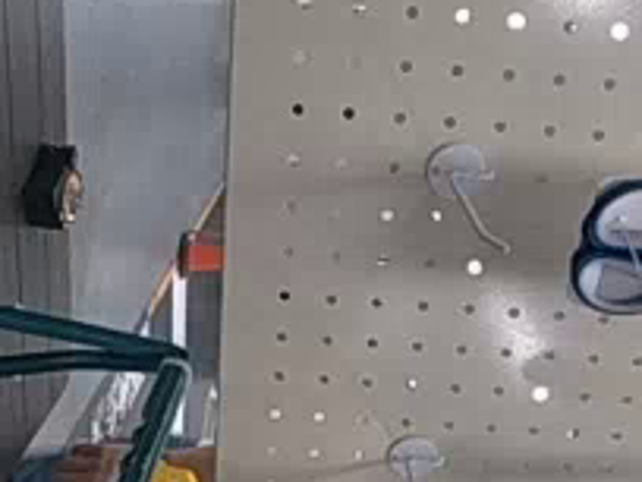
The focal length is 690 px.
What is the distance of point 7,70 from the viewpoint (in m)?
0.71

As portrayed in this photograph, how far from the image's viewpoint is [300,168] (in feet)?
1.31

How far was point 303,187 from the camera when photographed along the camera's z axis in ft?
1.32

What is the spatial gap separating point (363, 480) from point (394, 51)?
11.37 inches

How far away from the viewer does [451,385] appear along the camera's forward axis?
1.477 ft

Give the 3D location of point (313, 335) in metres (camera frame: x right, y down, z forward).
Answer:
(-0.005, 0.060, 0.437)

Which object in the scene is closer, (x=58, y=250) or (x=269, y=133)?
(x=269, y=133)

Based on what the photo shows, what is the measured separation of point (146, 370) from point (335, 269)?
0.13m

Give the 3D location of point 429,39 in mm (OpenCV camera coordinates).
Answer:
(59, -111, 374)

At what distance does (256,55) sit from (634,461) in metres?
0.37

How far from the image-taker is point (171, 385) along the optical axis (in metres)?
0.32

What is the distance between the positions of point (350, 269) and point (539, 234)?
116 mm

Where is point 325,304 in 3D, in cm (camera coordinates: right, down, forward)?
(0.3, 3.9, 42.9)

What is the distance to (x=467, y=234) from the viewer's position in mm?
413

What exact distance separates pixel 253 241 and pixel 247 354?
7.8 centimetres

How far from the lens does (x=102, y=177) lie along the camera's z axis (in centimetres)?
154.2

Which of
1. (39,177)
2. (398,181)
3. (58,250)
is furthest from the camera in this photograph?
(58,250)

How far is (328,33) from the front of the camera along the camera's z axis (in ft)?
1.22

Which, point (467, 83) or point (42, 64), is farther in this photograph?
point (42, 64)

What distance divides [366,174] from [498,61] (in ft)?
0.32

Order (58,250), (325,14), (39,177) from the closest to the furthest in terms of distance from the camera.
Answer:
(325,14), (39,177), (58,250)

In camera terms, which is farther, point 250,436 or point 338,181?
point 250,436

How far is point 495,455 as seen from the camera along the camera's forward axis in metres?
0.47
